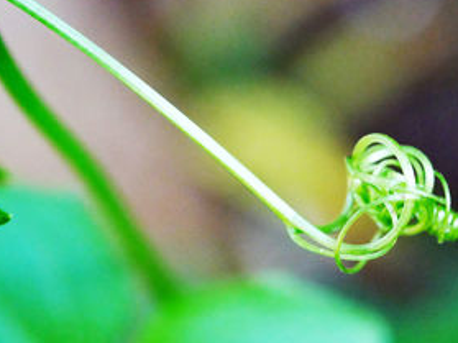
Along the viewing direction, how far away is the spiral coil near (389, 204)?
14.8 cm.
Checking: how far is the point at (381, 182) from my camera right now?
14.9 cm.
What is the Euclidean distance between the spiral coil near (389, 204) and the point at (381, 182)?
0.3 cm.
